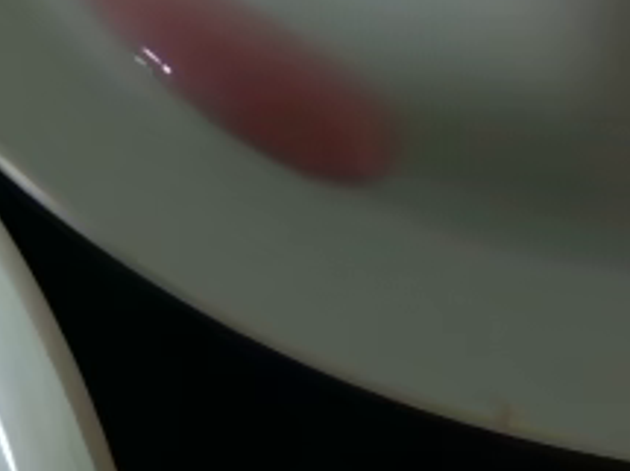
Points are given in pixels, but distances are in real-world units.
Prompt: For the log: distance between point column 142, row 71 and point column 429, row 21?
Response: 26 millimeters

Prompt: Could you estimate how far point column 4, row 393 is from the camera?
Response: 88 millimeters

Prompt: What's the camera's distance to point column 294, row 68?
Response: 89 millimeters

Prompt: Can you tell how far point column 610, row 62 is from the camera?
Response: 92 millimeters

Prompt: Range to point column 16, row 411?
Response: 88 millimeters

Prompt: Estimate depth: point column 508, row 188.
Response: 93 millimeters

